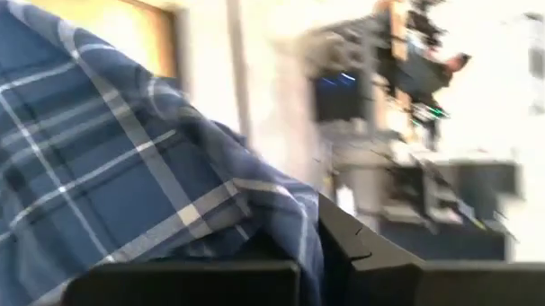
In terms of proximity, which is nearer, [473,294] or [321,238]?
[473,294]

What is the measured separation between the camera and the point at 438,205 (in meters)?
3.07

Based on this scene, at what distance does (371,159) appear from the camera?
312.5 cm

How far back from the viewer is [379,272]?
0.05 m

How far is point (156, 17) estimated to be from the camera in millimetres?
438

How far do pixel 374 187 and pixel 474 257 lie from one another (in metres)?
1.23

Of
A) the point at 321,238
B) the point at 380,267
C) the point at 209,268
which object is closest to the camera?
the point at 209,268

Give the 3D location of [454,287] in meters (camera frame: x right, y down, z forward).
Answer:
(0.021, 0.016, 0.033)

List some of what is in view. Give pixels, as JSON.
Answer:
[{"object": "plaid shirt", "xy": [285, 214]}]

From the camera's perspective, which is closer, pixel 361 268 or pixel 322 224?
pixel 361 268

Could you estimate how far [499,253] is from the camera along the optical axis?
295.9cm

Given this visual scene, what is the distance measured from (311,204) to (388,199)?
11.260 ft

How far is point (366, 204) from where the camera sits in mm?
3235

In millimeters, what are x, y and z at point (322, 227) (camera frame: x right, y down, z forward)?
(13, 19, 74)

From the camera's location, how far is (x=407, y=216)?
3.17 m

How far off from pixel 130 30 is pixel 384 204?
3.26 metres

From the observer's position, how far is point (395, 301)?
41 millimetres

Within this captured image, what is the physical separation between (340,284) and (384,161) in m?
3.27
